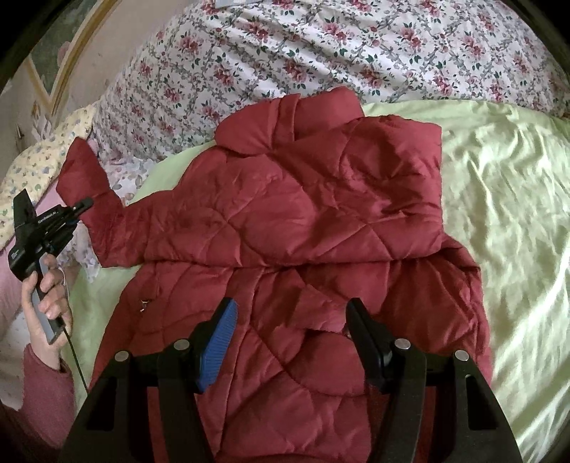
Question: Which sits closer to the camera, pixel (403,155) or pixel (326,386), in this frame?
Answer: pixel (326,386)

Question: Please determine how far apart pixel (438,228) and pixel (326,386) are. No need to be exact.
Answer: 16 centimeters

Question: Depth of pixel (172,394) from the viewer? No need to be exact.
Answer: 5 centimeters

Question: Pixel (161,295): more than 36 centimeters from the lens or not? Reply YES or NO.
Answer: NO

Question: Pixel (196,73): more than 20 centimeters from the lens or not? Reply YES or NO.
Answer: YES

